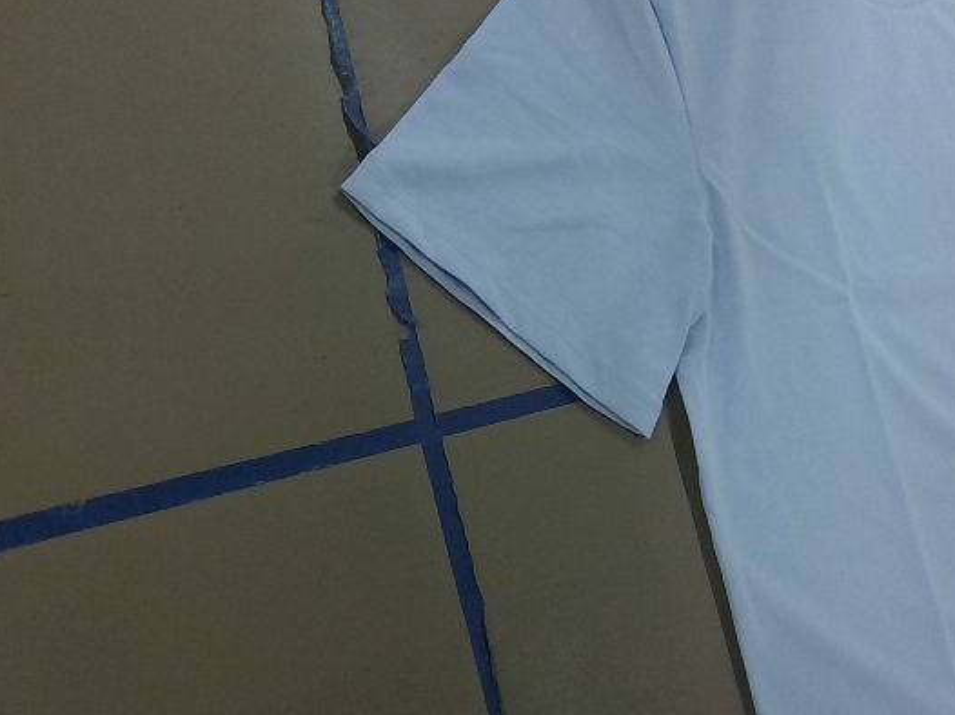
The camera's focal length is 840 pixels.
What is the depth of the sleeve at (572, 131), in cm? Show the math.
Physical size ≈ 15.8 cm
Endpoints: (467, 43), (709, 246)
Apparent size = √((709 - 467)² + (246 - 43)²) = 316 px
Depth = focal length · physical size / apparent size = 840 · 15.8 / 316 = 42.0 cm
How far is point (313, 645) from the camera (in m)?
0.312
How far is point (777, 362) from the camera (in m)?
0.438
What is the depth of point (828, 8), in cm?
51.6
